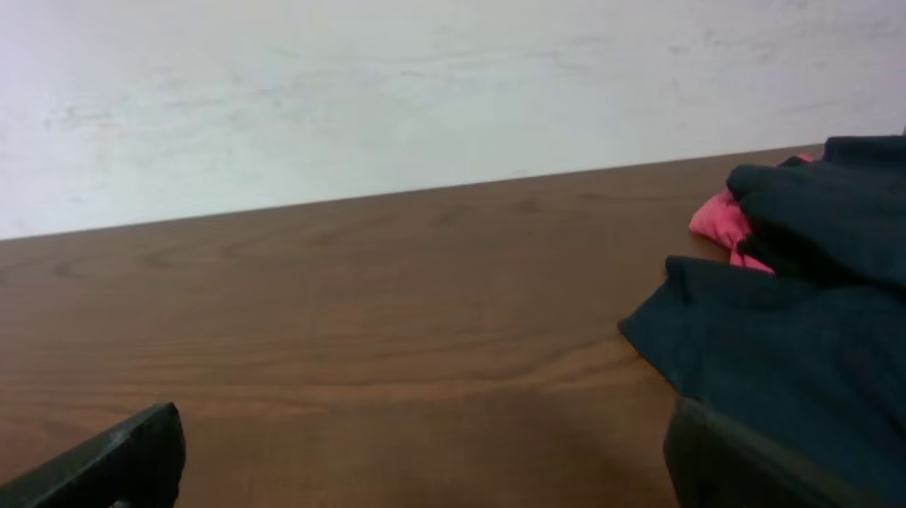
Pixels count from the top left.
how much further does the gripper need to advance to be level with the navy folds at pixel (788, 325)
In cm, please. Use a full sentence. Measured along the approach axis, the fingertips are short of the navy folds at pixel (788, 325) by 18.3 cm.
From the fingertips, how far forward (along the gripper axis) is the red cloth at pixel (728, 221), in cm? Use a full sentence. Along the tool axis, the red cloth at pixel (728, 221) sits beyond the tool tip by 32.1 cm.
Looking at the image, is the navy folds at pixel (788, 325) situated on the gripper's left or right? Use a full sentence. With respect to the fingers, the navy folds at pixel (788, 325) is located on the right.
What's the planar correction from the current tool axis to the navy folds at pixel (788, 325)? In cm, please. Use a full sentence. Aligning the claw with the navy folds at pixel (788, 325) in the gripper frame takes 22.3 cm right and 8.7 cm down.
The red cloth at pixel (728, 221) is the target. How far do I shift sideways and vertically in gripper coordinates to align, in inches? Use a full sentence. The alignment correction needed for the red cloth at pixel (728, 221) in the tool frame is 10.2 in right and 2.7 in down.
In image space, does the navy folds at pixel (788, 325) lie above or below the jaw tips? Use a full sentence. In the camera image, the navy folds at pixel (788, 325) is above the jaw tips.
